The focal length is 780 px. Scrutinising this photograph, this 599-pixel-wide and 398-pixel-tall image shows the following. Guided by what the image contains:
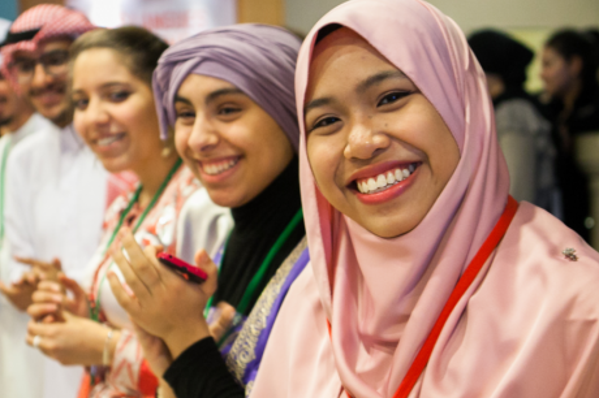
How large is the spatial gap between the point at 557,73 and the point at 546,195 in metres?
0.81

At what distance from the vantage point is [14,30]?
2174 millimetres

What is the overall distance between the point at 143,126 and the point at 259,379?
825mm

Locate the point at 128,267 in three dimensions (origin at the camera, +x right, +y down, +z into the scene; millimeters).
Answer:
(-278, 111, 1240)

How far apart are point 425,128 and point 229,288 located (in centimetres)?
55

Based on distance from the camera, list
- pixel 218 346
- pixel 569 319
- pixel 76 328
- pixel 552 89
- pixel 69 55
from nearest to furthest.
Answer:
pixel 569 319
pixel 218 346
pixel 76 328
pixel 69 55
pixel 552 89

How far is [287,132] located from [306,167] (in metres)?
0.29

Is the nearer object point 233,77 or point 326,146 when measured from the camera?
point 326,146

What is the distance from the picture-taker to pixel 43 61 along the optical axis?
2127mm

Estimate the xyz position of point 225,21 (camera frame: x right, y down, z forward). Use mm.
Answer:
(-433, -1033, 4549)

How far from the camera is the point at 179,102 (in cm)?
138

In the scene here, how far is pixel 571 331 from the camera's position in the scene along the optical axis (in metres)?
0.82

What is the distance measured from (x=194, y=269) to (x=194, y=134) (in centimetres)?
25

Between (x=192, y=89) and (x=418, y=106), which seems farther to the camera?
(x=192, y=89)

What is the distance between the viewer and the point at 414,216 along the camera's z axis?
94 cm

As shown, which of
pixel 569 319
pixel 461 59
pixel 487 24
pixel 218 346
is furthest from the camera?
pixel 487 24

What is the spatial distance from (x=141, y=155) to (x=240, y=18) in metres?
2.97

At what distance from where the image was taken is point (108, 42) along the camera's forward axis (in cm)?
173

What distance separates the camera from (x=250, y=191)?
1.33 metres

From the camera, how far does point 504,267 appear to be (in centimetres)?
89

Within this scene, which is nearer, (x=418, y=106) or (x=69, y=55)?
(x=418, y=106)

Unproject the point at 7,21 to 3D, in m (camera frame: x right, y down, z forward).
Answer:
(-1.02, -0.62, 2.66)

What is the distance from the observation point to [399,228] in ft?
3.11
